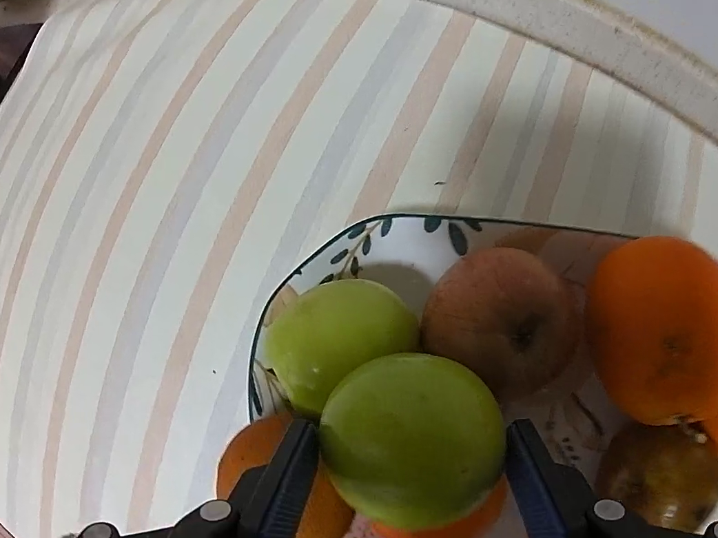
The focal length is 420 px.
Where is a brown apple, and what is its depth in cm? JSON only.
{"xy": [501, 324], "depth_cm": 14.0}
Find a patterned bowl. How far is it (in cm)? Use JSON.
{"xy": [405, 233], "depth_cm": 18.5}
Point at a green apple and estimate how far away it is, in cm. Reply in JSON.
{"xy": [412, 446], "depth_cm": 9.6}
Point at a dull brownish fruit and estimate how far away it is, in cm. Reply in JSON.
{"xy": [660, 477], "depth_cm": 14.4}
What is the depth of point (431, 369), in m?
0.109
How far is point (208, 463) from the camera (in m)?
0.199
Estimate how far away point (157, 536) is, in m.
0.066
